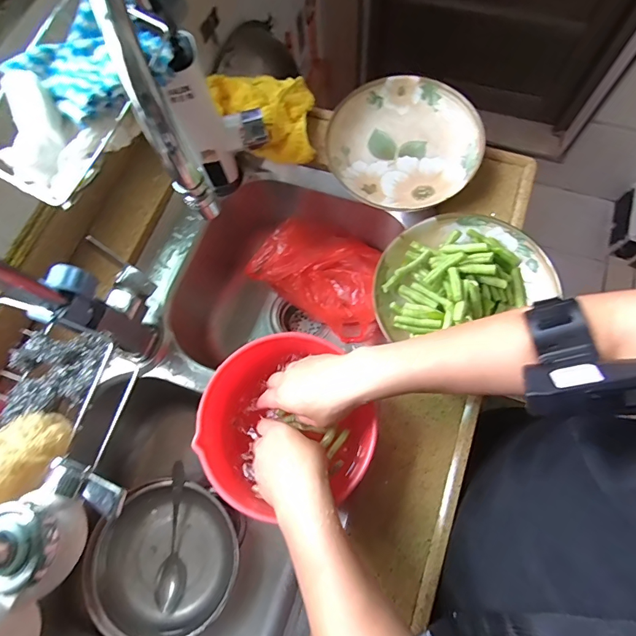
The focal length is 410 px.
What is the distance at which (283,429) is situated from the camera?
38.2 cm

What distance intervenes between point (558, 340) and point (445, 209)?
0.309 metres

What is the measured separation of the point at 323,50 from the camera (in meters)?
1.178

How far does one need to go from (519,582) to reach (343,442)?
0.201 metres

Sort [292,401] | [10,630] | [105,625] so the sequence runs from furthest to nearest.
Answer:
[105,625] → [292,401] → [10,630]

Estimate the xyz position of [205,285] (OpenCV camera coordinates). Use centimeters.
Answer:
(-16.6, -4.9, 60.4)

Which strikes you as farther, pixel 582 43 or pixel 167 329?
pixel 582 43

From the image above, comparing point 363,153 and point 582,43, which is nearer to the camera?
point 363,153

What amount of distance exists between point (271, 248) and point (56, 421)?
1.157 ft

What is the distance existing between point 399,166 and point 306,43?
76.9 cm

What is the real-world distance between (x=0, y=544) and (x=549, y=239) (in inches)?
67.58

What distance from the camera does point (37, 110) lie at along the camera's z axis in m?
0.329

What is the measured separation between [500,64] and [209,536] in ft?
4.594

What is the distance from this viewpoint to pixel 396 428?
44.5 cm

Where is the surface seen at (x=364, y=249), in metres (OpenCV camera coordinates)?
(0.074, -0.108, 0.644)

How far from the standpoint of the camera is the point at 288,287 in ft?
2.138

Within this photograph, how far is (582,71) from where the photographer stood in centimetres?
116.3

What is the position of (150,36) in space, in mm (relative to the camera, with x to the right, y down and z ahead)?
(-144, -241, 350)

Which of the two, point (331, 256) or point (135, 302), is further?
point (331, 256)

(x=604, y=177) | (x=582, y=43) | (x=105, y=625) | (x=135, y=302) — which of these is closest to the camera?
(x=135, y=302)

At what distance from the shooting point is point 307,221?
25.36 inches

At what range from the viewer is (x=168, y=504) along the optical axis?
0.617 m

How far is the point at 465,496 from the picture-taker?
41.9cm
